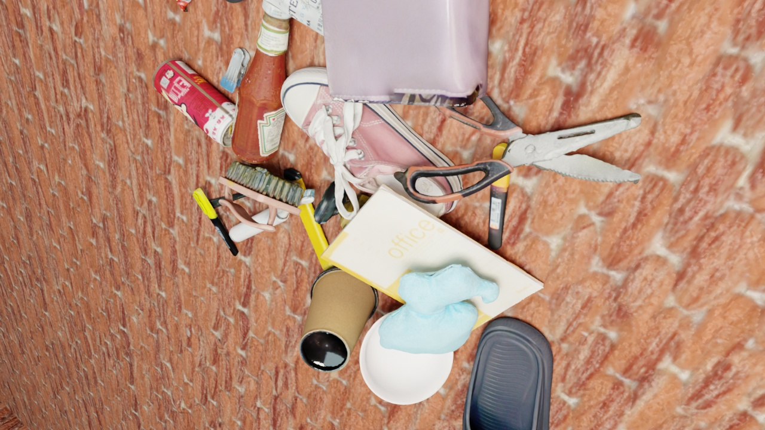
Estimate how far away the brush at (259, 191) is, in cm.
70.3
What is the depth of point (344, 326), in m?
0.65
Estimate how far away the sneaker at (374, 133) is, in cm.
58.9
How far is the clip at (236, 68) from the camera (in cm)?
69.1
